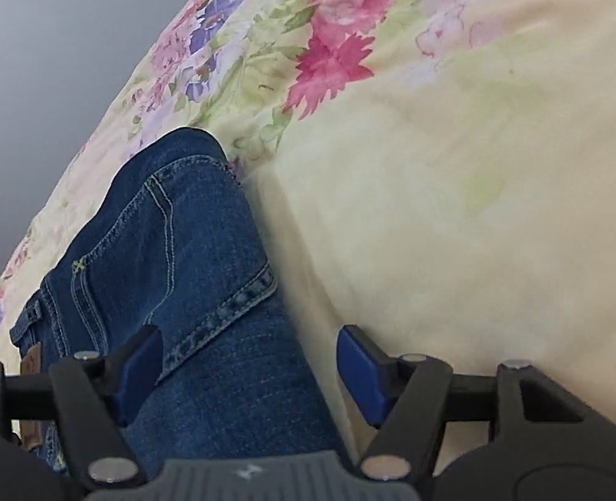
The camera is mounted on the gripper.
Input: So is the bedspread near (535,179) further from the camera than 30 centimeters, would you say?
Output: no
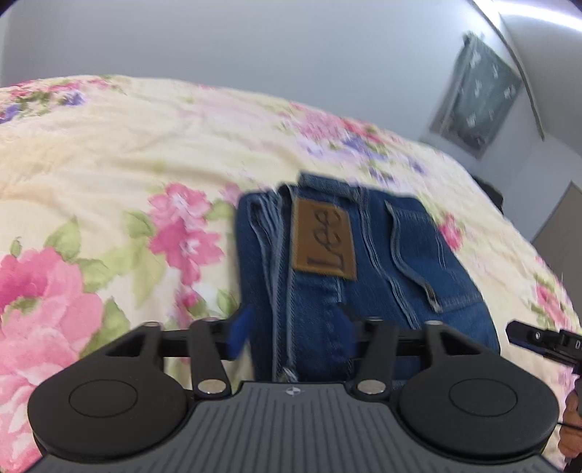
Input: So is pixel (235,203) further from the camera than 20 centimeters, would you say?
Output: yes
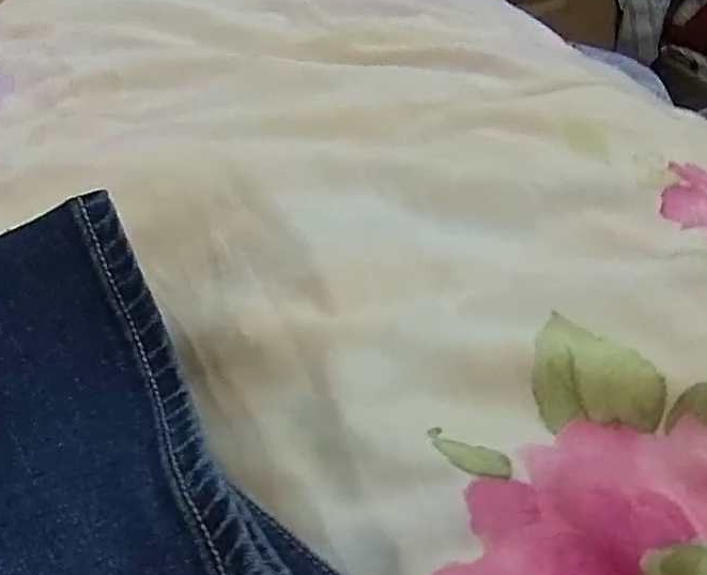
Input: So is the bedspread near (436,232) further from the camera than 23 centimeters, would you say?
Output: yes
